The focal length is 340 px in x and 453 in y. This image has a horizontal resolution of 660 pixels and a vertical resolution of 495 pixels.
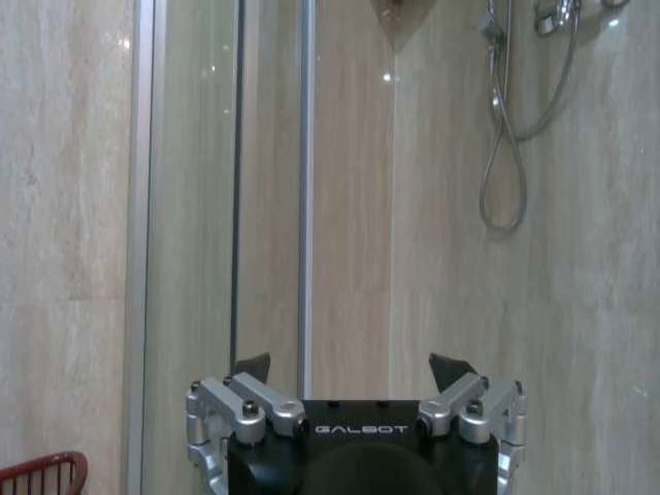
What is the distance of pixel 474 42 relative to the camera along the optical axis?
1043mm

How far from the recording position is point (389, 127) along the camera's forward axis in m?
1.252

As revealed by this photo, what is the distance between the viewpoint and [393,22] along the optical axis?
48.74 inches

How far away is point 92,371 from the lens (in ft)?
2.055

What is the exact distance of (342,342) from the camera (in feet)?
3.646

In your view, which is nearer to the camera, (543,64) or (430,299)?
(543,64)

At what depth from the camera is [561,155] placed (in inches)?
34.62

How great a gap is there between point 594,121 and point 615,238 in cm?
22.6

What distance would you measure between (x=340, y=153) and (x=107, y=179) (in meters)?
0.663

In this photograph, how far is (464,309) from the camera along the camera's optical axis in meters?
1.027

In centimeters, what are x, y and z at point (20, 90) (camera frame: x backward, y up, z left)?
(-55.7, 20.0, 52.7)

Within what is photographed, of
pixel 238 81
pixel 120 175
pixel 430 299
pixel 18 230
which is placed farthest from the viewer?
pixel 430 299

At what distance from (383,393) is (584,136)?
83.9 centimetres

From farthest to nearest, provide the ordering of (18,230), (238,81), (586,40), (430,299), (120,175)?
(430,299), (586,40), (120,175), (18,230), (238,81)

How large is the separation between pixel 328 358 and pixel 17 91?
0.849m

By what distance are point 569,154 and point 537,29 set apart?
279mm

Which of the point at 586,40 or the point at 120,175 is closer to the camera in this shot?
the point at 120,175

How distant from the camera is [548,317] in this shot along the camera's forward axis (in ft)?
2.890

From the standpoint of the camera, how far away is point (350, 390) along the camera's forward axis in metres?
1.135

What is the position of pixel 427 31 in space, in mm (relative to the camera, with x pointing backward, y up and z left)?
(-1167, 572, -319)

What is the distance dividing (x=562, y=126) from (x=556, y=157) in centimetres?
6.1

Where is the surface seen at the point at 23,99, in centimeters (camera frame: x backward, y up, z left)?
(-55.9, 18.9, 52.4)
